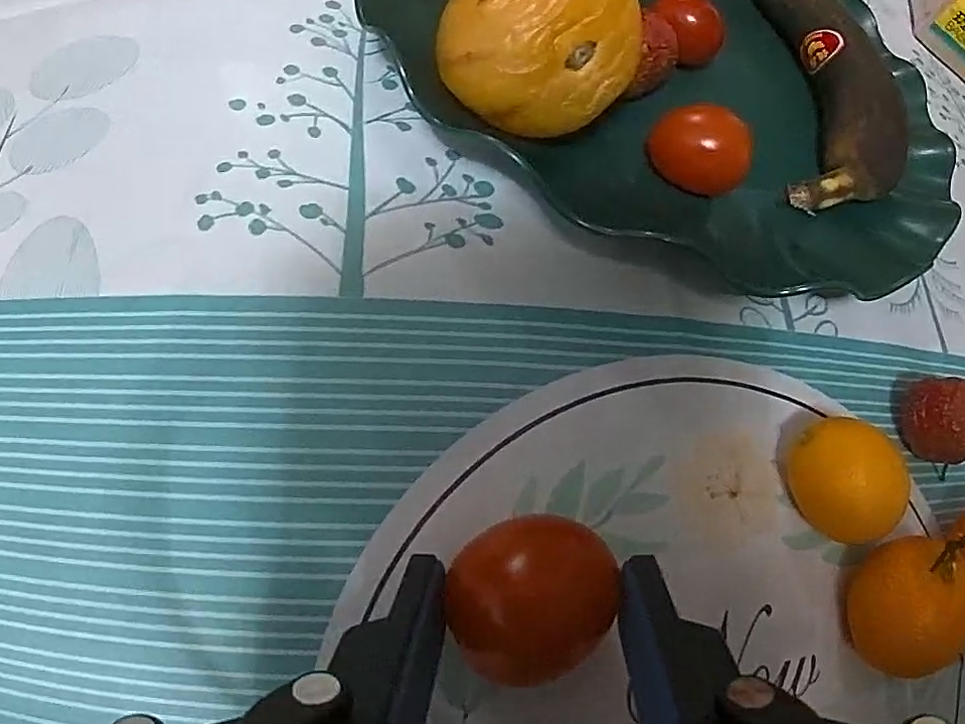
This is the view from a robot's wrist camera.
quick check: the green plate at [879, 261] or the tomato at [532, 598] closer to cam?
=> tomato
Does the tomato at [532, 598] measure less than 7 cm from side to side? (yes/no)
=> yes
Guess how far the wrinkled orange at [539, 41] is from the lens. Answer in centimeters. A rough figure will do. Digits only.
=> 13
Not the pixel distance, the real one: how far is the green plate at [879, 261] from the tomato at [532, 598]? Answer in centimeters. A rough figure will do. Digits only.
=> 15
